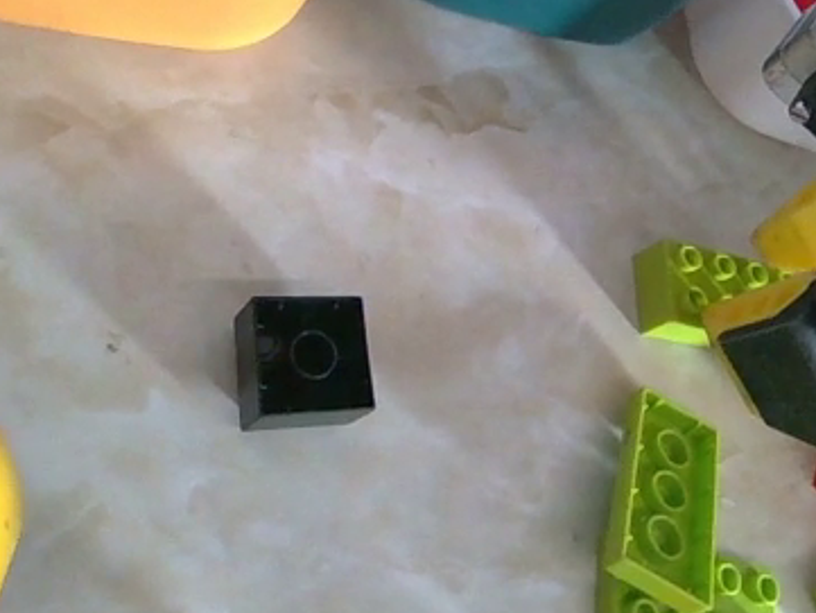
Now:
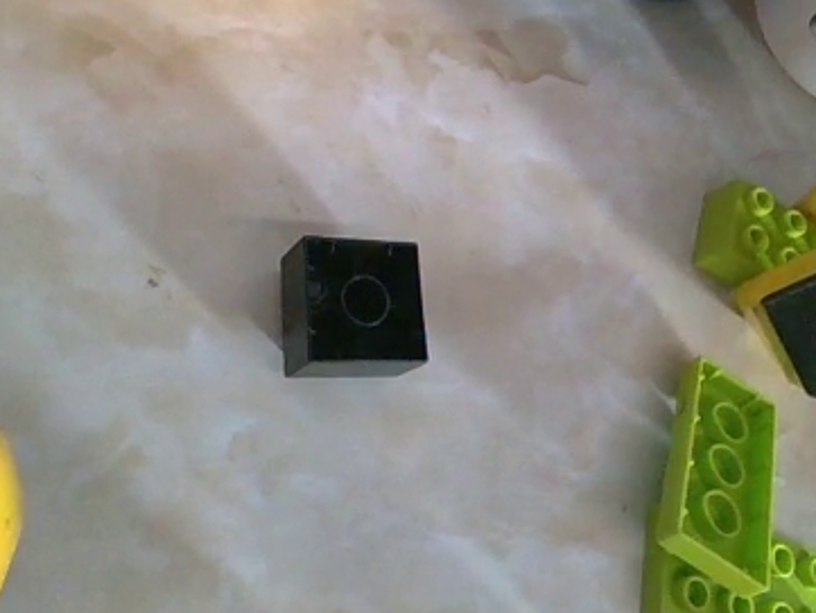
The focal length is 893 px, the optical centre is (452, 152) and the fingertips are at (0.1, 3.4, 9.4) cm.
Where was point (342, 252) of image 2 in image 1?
[290, 309]
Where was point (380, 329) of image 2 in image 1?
[329, 380]
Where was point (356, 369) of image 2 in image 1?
[308, 420]
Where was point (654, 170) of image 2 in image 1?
[595, 210]
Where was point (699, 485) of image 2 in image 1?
[644, 510]
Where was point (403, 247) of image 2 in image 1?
[349, 302]
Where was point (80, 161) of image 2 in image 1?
[39, 236]
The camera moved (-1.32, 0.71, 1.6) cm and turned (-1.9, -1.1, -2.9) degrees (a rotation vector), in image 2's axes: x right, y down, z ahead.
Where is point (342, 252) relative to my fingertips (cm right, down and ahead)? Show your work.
Same point in image 1: (290, 309)
Lens distortion: small
Corrected for the turn = (290, 309) rotated by (1.9, 1.1, 2.9) degrees = (302, 270)
Disparity in x = 302 − 342 = -40 px
Pixels from centre = 302 − 452 = -150 px
Depth = (focal length × move right − pixels from centre × move ahead) ÷ disparity = (893 × (-1.32) − (-150) × 1.6) ÷ (-40) = (-1178.76 − (-240)) ÷ (-40) = -938.76 ÷ (-40) = 23.5 cm
Right of the camera = (x − centre x) × depth ÷ focal length = (342 − 452) × 23.5 ÷ 893 = -2.9 cm
Down from the camera = (y − centre y) × depth ÷ focal length = (252 − 152) × 23.5 ÷ 893 = 2.6 cm
Offset = (right, down, depth) − fingertips = (-2.9, 2.6, 23.5) − (0.1, 3.4, 9.4) = (-3.0, -0.8, 14.1) cm
Between the fingers? no
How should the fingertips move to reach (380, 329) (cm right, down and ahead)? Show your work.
Same point in image 1: (329, 380)
Lens distortion: small
Corrected for the turn = (329, 380) rotated by (1.9, 1.1, 2.9) degrees = (337, 342)
Disparity in x = 337 − 380 = -43 px
Pixels from centre = 337 − 452 = -115 px
Depth = (focal length × move right − pixels from centre × move ahead) ÷ disparity = (893 × (-1.32) − (-115) × 1.6) ÷ (-43) = (-1178.76 − (-184)) ÷ (-43) = -994.76 ÷ (-43) = 23.1 cm
Right of the camera = (x − centre x) × depth ÷ focal length = (380 − 452) × 23.1 ÷ 893 = -1.9 cm
Down from the camera = (y − centre y) × depth ÷ focal length = (329 − 152) × 23.1 ÷ 893 = 4.6 cm
Offset = (right, down, depth) − fingertips = (-1.9, 4.6, 23.1) − (0.1, 3.4, 9.4) = (-2.0, 1.2, 13.7) cm
Between the fingers? no
